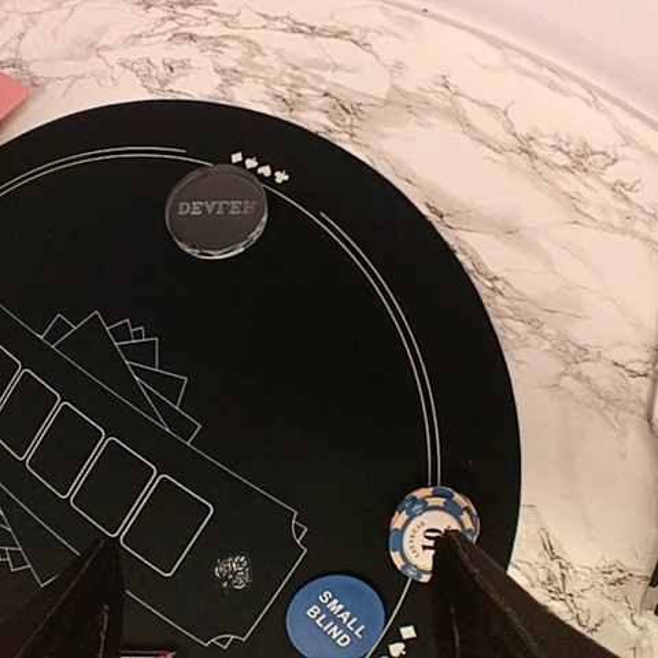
Operator: If the blue button at (335, 620) were nudged slightly to the left in the image, would the gap between it and the marble at (566, 206) in the photo shrink?
Robot: no
Operator: To swap the marble at (566, 206) and the blue button at (335, 620), which way should someone at the camera slide the blue button at (335, 620), right or left?
Robot: right
